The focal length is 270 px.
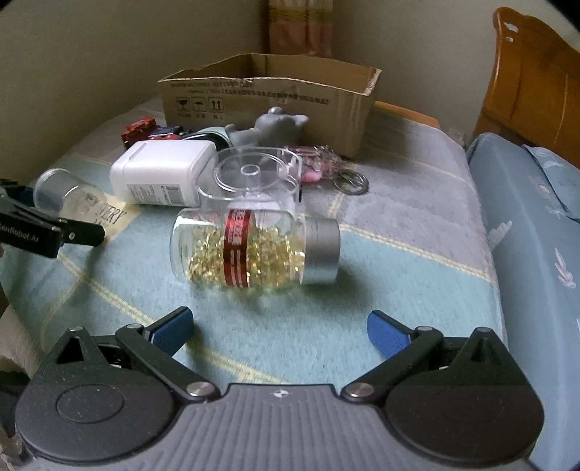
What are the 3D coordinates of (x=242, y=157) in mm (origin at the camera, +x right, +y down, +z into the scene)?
(-31, -72, 202)

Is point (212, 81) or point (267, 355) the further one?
point (212, 81)

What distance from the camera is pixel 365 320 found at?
0.494 ft

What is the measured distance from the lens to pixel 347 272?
0.571ft

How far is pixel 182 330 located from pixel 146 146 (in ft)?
0.584

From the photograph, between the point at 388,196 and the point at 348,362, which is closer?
the point at 348,362

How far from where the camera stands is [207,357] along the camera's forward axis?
133mm

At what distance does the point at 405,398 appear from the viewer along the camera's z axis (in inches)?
1.93

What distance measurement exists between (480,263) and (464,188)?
0.116 m

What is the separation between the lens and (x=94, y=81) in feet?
1.126

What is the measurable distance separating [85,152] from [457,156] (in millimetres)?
544

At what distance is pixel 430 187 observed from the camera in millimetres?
248

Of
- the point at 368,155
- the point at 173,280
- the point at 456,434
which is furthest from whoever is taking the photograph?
the point at 368,155

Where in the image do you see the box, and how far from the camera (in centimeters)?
[268,98], 24.4 centimeters

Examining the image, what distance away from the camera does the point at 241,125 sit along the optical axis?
278 millimetres

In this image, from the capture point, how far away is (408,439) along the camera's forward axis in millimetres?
37

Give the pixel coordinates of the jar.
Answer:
(72,198)

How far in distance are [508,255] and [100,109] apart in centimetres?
92.5

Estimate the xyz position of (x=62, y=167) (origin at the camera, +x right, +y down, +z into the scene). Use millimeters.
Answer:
(-318, -118, 278)
